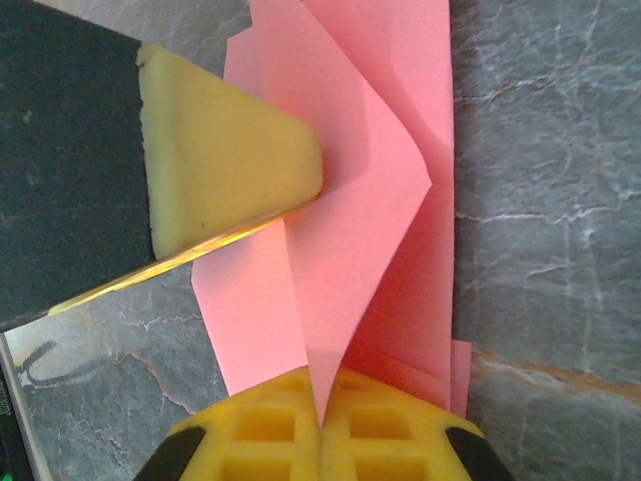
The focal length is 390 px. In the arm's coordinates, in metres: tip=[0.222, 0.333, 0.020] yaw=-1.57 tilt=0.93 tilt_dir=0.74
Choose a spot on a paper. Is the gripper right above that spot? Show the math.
Paper: pixel (350, 200)
Spot straight below the gripper: (342, 381)
Gap right in the image ≈ 0.010 m
Gap up in the image ≈ 0.042 m
Image right, in the arm's axes = (cos(yaw), sin(yaw)) = (cos(-1.57), sin(-1.57)) = (0.001, -1.000)
Image up, in the arm's axes = (-sin(yaw), cos(yaw)) = (1.000, 0.001)
Move = gap right * image right + gap up * image up = 0.010 * (0.001, -1.000) + 0.042 * (1.000, 0.001) = (0.042, -0.010) m
Target = tip + move = (0.222, 0.333) + (0.042, -0.010) = (0.264, 0.323) m
Length of the move = sqrt(0.042^2 + (-0.010)^2) = 0.043 m
Lined up (within 0.02 m)? 0.043 >= 0.02, so no
